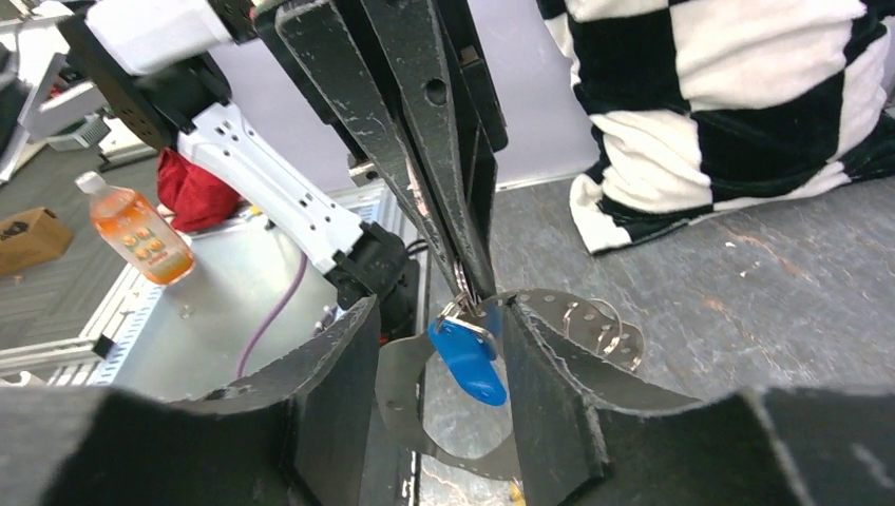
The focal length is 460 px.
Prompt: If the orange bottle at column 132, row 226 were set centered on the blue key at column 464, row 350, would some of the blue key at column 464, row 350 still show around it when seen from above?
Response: no

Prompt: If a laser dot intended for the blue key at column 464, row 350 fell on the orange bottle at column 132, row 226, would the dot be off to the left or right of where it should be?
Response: left

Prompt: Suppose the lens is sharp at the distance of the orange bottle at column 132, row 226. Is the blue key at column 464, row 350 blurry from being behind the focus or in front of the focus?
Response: in front of the focus

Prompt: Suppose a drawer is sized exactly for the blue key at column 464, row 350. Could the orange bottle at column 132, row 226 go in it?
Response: no

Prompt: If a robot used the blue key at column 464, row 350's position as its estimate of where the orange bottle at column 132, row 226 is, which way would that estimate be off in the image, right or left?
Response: right

